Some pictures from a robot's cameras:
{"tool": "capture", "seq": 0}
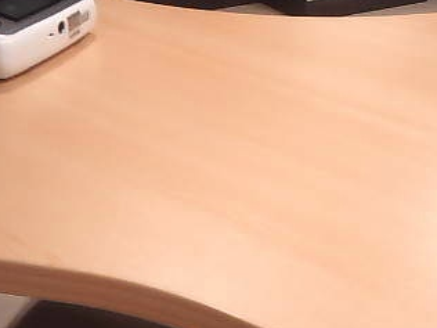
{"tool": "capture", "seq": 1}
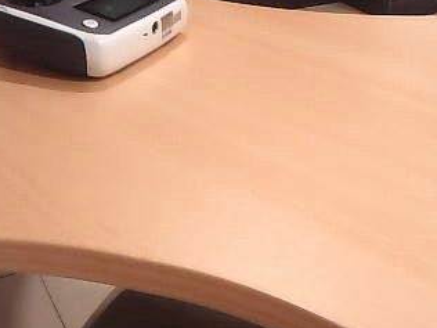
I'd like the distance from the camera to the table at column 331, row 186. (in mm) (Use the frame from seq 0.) 425 millimetres
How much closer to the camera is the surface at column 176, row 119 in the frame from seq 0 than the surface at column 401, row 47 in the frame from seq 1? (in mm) 140 millimetres
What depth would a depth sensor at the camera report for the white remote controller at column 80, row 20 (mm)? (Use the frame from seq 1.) 582 millimetres
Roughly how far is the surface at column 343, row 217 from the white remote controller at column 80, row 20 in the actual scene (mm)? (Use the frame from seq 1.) 325 millimetres
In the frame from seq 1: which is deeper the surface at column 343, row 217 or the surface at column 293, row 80 the surface at column 293, row 80
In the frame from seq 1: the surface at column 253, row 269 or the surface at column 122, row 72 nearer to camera the surface at column 253, row 269
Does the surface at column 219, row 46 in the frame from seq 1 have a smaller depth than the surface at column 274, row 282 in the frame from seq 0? no
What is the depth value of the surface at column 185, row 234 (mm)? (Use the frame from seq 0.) 371 millimetres
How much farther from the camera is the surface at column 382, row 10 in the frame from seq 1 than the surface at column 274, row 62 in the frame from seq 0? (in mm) 2799 millimetres
